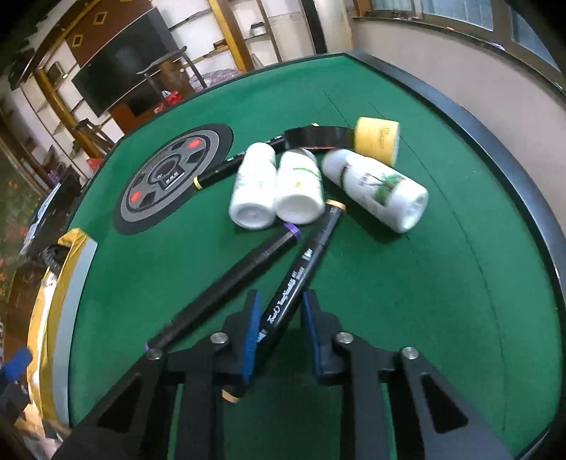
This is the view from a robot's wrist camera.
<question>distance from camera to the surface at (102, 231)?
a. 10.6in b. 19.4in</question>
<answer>a.</answer>
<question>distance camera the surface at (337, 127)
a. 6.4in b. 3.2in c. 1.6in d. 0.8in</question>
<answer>a.</answer>
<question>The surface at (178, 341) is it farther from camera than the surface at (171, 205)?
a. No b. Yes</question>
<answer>a.</answer>
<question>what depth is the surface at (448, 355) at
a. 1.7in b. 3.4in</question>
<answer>b.</answer>
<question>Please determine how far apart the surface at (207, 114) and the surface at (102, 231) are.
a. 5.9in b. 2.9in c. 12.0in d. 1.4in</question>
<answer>c.</answer>
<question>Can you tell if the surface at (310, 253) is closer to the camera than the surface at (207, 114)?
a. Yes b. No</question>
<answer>a.</answer>
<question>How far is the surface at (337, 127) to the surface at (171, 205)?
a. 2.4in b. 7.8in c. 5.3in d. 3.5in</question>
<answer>b.</answer>
